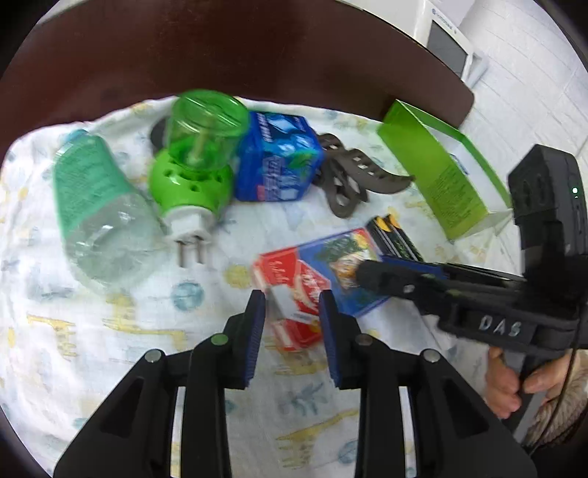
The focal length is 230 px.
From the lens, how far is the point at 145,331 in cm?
10.0

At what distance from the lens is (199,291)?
0.405ft

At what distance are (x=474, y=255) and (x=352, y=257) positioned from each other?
22.9 cm

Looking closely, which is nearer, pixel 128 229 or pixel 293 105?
pixel 128 229

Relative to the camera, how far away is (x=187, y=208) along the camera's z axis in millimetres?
115

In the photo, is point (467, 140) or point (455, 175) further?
point (467, 140)

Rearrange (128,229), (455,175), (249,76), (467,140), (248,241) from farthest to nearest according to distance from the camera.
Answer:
(467,140), (455,175), (249,76), (248,241), (128,229)

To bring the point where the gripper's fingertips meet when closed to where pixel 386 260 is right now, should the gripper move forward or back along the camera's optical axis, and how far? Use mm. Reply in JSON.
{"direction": "forward", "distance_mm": 27}

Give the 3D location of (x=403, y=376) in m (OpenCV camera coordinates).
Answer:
(0.038, 0.048, 0.061)

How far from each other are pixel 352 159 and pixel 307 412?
0.585 ft

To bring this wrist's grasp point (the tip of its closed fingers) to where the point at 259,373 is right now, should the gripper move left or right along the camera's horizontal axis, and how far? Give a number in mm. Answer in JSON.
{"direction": "left", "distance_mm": 20}

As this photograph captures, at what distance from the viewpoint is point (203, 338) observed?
0.110m

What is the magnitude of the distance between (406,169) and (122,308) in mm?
344

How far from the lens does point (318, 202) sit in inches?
7.50

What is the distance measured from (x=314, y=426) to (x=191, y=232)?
0.135 metres

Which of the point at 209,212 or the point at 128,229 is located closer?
the point at 128,229

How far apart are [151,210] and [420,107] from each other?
0.407 m

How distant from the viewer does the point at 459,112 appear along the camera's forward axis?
316 mm

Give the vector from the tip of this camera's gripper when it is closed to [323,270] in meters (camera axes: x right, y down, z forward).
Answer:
(0.018, -0.016, 0.007)

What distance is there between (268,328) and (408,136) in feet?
0.964

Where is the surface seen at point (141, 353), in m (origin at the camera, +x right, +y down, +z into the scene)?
(-0.086, 0.063, 0.093)

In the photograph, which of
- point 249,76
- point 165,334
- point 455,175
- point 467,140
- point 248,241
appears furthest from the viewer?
point 467,140

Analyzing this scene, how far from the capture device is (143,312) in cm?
10.5

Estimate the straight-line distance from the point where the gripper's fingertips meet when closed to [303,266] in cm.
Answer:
2.0

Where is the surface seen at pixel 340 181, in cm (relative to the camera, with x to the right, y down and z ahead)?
(3.8, -4.9, 17.7)

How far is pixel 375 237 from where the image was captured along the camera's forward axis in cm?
17.5

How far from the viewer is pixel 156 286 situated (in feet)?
0.378
